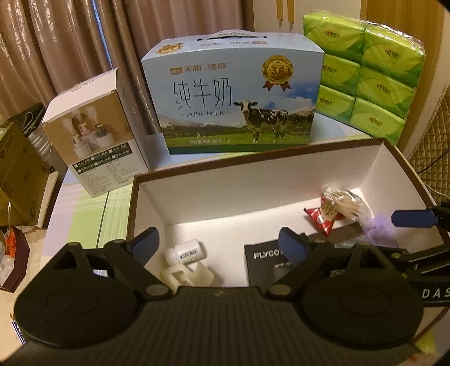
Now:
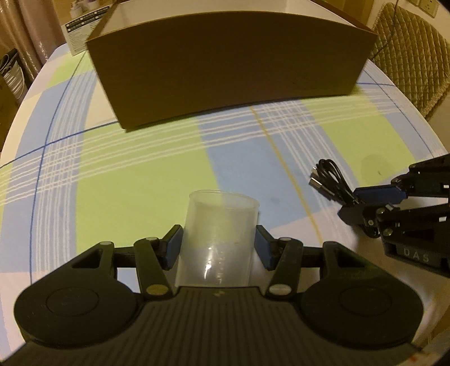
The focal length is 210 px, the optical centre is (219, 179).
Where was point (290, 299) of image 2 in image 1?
on the gripper
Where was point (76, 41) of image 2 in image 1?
[92, 184]
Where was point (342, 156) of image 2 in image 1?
out of view
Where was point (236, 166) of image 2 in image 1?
out of view
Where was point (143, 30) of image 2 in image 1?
out of view
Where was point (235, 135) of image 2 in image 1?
out of view
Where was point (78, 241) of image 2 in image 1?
out of view
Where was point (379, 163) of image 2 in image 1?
out of view
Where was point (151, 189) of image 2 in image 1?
out of view
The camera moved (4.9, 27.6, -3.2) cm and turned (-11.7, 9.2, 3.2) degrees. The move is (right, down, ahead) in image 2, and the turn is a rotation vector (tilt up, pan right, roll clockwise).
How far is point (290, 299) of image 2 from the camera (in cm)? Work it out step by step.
Match in image 1: it moves with the camera, so can't triangulate
Depth ≈ 5.7 cm
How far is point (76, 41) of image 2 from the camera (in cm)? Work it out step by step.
Match in image 1: (92, 184)
Lens distortion: too large to triangulate
Depth ≈ 31.9 cm
